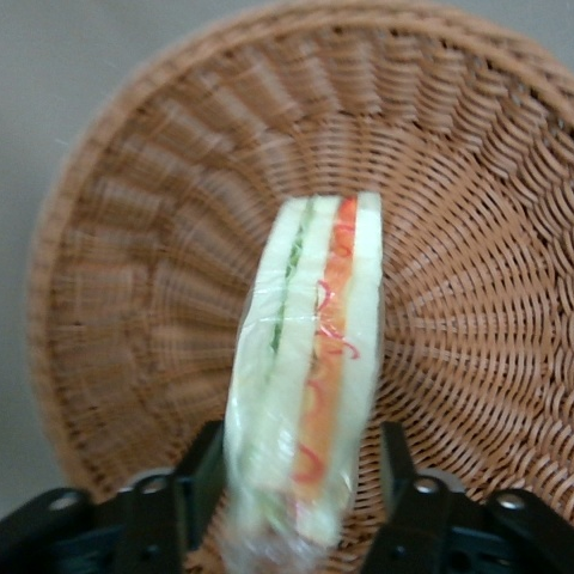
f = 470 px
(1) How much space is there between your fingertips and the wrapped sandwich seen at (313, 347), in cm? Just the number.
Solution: 3.5
